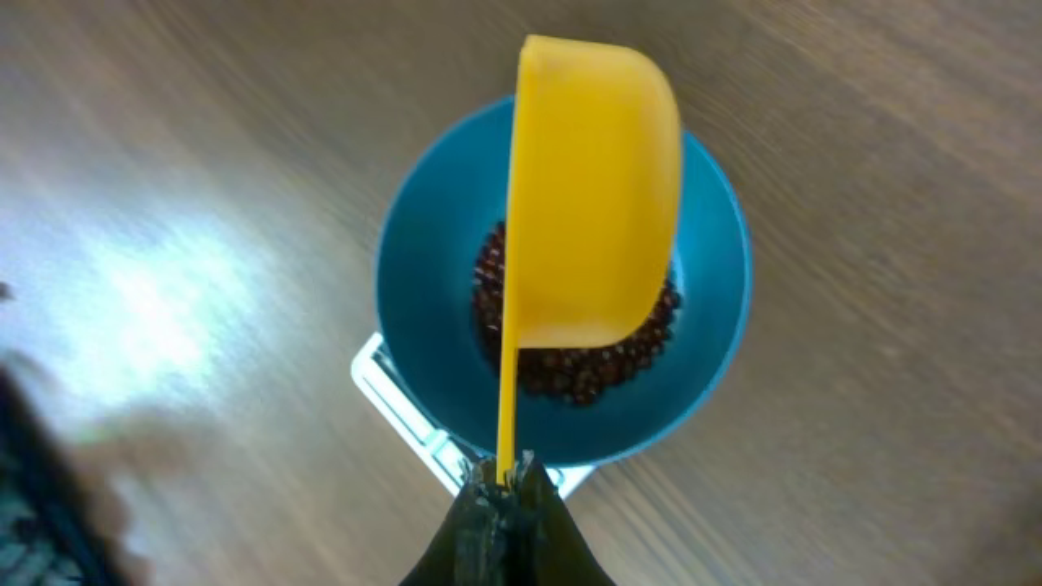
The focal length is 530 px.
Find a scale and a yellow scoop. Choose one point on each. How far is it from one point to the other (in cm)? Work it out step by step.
Scale: pixel (446, 456), depth: about 32.6 cm
Yellow scoop: pixel (595, 148), depth: about 9.2 cm
Difference in the image plane: about 13.8 cm
Depth difference = 32.6 - 9.2 = 23.4 cm
Total distance = sqrt(difference in the image plane^2 + depth difference^2) = sqrt(13.8^2 + 23.4^2) = 27.2 cm
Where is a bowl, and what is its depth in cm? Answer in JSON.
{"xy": [450, 204], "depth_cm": 28.5}
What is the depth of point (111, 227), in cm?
44.3
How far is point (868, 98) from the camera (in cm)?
30.3
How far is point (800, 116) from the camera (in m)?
0.311
